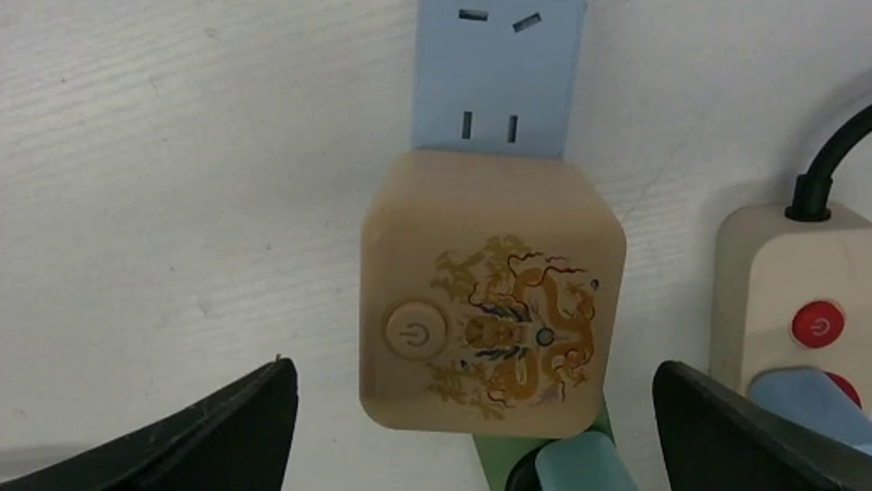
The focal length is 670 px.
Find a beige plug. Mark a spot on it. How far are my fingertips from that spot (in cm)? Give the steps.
Where the fingertips would meet: at (474, 378), depth ~ 14.9 cm
Beige plug: at (495, 254), depth ~ 13.8 cm
Forward = object depth - fingertip depth = 13.8 - 14.9 = -1.1 cm
Right of the fingertips ~ 0.4 cm
Down from the fingertips ~ -2.7 cm
Distance = sqrt(forward**2 + right**2 + down**2) = sqrt((-1.1)**2 + 0.4**2 + (-2.7)**2) = 2.9 cm
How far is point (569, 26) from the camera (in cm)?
17.4
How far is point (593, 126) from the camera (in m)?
0.212
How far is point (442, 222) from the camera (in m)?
0.136
